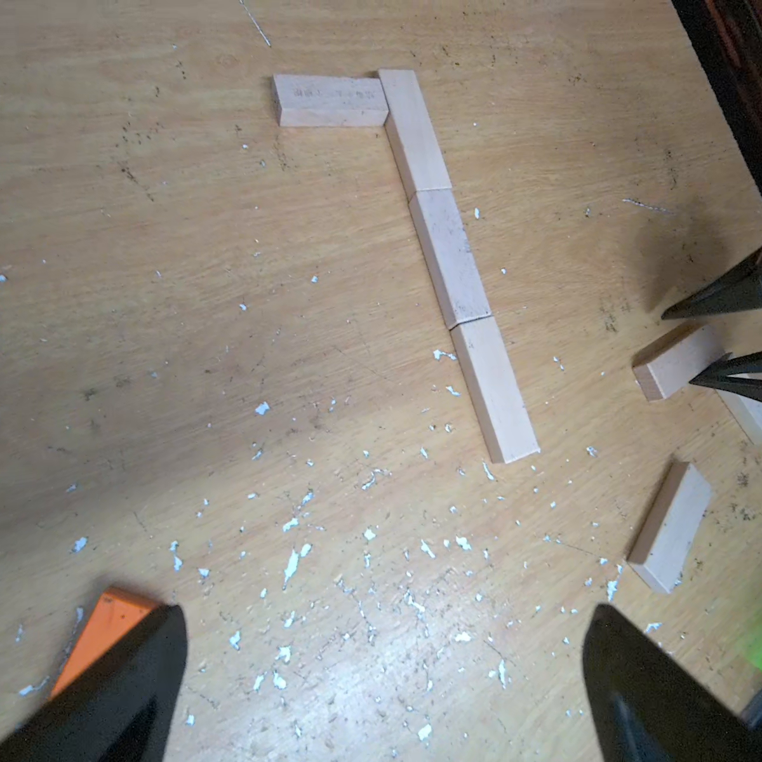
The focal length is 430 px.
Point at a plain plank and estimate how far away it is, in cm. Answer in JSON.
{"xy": [672, 525], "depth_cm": 30.8}
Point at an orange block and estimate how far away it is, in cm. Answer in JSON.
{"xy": [121, 609], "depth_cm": 19.1}
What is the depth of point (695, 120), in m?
0.44
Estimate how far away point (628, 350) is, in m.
0.34
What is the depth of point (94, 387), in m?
0.22
